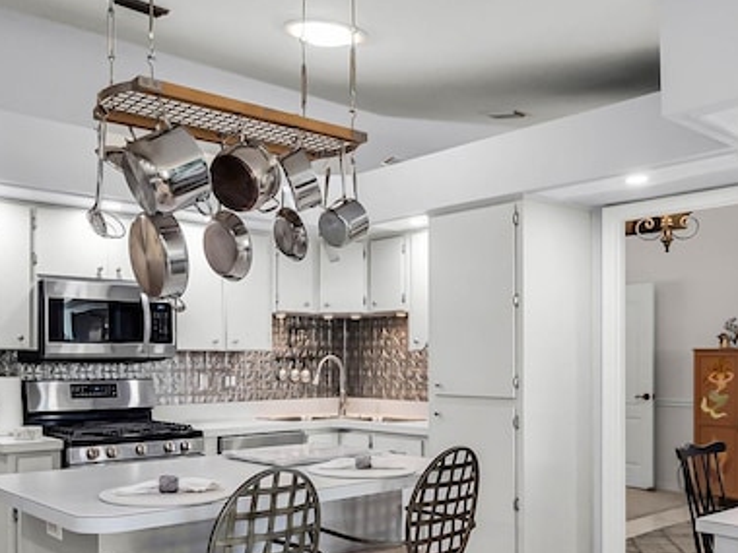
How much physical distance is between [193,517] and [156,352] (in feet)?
8.56

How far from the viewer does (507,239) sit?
4.29 m

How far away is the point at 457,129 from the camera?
537 cm

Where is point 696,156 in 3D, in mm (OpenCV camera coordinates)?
(1381, -501, 3608)

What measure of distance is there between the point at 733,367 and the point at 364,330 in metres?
3.30

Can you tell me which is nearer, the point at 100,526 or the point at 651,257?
the point at 100,526

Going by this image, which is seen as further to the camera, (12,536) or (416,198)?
(416,198)

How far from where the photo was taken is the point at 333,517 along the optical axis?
3.02m

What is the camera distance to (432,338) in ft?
15.2

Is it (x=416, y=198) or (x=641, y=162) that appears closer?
(x=641, y=162)

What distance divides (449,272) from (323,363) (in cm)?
176

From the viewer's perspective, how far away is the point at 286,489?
2.12m

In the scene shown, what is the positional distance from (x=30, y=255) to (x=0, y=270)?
18 cm

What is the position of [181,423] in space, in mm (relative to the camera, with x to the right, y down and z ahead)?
(-1173, 923, 4877)

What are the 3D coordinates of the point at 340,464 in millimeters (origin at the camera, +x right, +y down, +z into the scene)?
(-108, 715, 2989)

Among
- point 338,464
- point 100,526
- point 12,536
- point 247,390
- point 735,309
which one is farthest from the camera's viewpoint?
point 735,309

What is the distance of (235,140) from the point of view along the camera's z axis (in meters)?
2.75

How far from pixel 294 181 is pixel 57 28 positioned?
1.73m

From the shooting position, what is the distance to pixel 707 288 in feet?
24.9

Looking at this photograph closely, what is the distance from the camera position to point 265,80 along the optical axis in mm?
4414

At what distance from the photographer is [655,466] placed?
7.68 meters

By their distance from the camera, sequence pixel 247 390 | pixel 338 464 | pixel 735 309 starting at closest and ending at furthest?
pixel 338 464 < pixel 247 390 < pixel 735 309

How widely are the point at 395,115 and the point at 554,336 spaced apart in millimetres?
1705
